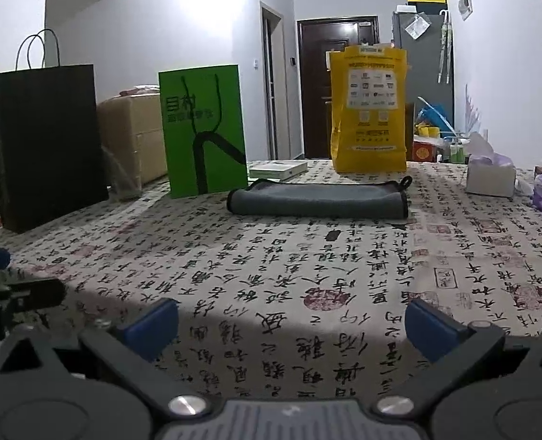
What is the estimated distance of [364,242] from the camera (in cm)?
45.5

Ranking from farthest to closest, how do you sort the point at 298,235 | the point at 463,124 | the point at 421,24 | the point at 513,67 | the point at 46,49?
the point at 46,49 → the point at 421,24 → the point at 463,124 → the point at 513,67 → the point at 298,235

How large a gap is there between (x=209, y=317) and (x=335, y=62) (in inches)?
28.65

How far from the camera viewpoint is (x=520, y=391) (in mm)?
50

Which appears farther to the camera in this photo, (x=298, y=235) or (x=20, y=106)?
(x=20, y=106)

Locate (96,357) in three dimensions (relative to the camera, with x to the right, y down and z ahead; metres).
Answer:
(-0.043, 0.033, 0.074)

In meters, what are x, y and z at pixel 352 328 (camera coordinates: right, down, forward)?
(0.068, 0.092, 0.284)

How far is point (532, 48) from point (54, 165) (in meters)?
1.643

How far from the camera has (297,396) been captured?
30.3cm

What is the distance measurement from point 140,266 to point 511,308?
42.7cm

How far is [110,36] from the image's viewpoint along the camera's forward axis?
3.281 meters

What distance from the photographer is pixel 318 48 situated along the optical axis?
15.597 ft

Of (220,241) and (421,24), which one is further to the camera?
(421,24)

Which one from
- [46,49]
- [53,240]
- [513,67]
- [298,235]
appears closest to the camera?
[298,235]

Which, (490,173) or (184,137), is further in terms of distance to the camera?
(184,137)

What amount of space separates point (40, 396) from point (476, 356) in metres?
0.093

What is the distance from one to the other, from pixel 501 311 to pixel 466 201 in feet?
1.224

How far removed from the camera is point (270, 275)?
39.0cm

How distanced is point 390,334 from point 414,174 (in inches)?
24.90

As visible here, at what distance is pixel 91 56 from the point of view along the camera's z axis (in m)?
3.411

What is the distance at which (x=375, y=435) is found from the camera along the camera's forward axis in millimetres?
47

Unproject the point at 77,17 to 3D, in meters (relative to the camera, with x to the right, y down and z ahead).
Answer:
(-2.394, -2.432, 3.315)

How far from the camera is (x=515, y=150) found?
4.464 feet
